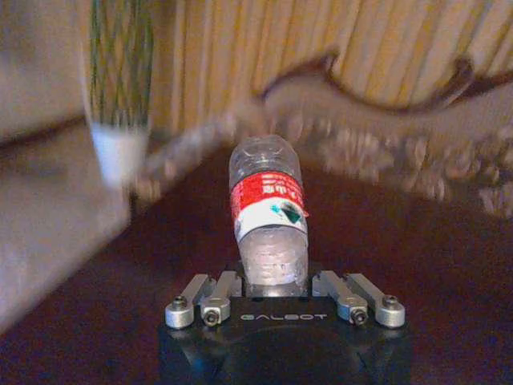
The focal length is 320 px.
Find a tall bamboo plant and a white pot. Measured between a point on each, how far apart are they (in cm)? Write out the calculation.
Tall bamboo plant: pixel (122, 34), depth ≈ 152.6 cm
White pot: pixel (120, 146), depth ≈ 168.7 cm
Offset across the image ≈ 52.9 cm
Depth offset = 168.7 - 152.6 = 16.1 cm
Straight-line distance = √(offset across the image² + depth offset²) = √(52.9² + 16.1²) = 55.3 cm
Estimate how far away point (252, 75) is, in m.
2.106
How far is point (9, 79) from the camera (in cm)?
186.0
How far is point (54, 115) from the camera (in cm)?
223.2
